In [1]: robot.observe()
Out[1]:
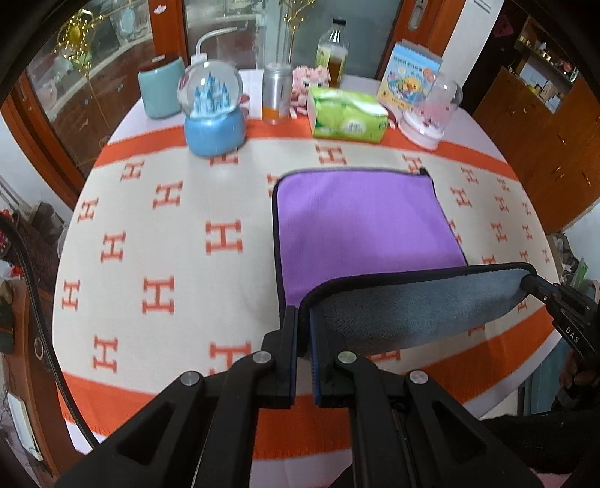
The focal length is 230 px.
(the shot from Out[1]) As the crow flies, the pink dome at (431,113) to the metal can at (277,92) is 31.5 cm.
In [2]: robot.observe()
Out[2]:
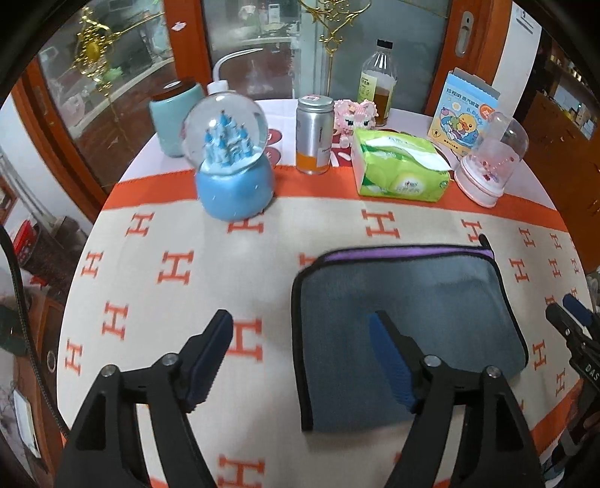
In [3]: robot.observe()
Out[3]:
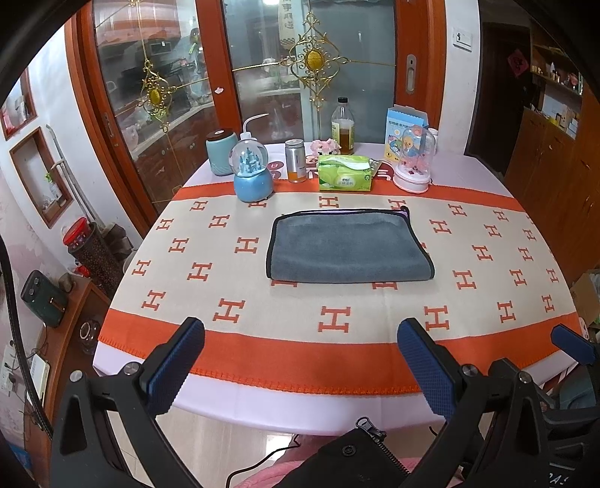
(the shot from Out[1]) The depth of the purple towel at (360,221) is 30.3 cm.
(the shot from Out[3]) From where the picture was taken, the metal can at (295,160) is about 57.4 cm away.
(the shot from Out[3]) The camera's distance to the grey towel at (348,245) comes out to 43.2 cm.
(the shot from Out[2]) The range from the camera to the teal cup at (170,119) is 30.1 cm.
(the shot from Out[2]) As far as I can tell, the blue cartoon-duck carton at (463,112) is 32.6 cm from the camera.
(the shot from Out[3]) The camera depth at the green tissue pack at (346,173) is 53.0 cm.
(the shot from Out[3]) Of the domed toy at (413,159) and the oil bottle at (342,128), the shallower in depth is the domed toy.
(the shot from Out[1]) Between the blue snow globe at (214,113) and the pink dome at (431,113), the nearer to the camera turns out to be the blue snow globe.
